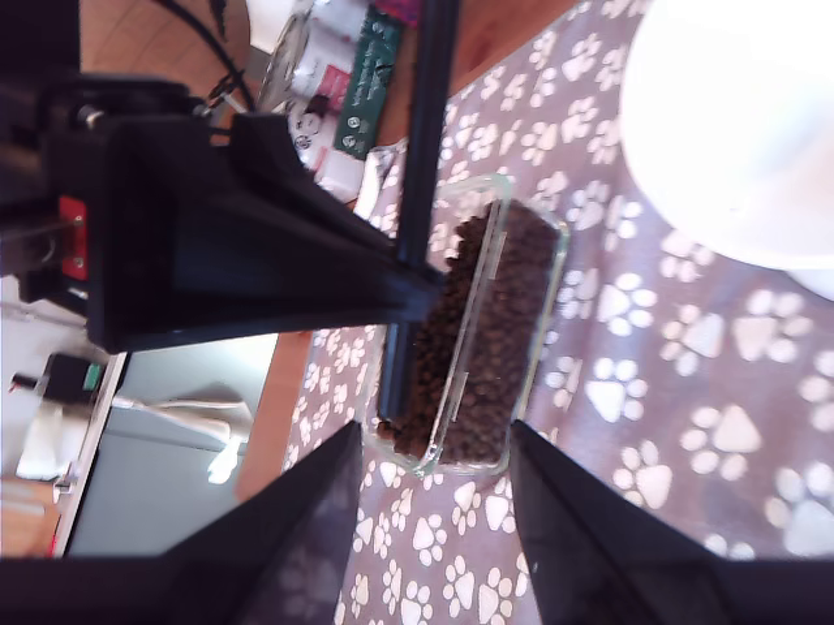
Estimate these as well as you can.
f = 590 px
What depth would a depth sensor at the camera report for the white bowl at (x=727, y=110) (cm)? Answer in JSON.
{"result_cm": 22.0}
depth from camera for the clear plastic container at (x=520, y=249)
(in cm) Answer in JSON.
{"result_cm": 34.8}
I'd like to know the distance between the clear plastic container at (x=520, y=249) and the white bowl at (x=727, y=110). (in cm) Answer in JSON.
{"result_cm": 14.5}
